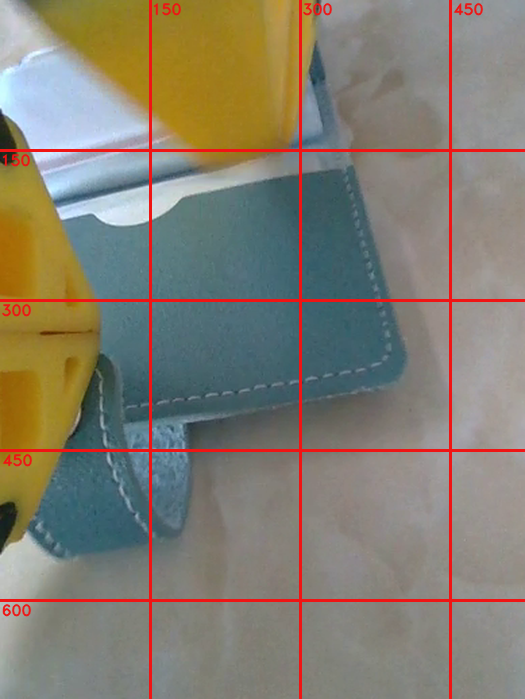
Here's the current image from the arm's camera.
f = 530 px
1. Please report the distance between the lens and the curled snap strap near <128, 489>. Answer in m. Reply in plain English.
I'd say 0.088 m.
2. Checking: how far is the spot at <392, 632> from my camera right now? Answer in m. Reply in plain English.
0.081 m or so.
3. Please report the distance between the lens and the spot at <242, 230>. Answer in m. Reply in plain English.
Roughly 0.121 m from the viewpoint.
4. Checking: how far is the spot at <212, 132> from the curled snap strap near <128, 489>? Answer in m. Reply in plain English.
About 0.061 m apart.
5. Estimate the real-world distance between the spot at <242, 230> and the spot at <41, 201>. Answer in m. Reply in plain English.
approx 0.058 m
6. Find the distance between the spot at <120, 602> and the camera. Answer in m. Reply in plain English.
0.092 m from the camera.
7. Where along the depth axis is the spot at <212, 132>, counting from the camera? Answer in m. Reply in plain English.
About 0.090 m.
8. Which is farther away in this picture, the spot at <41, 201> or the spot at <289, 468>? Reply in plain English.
It would be the spot at <289, 468>.
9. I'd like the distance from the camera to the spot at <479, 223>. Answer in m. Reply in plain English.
Roughly 0.115 m.
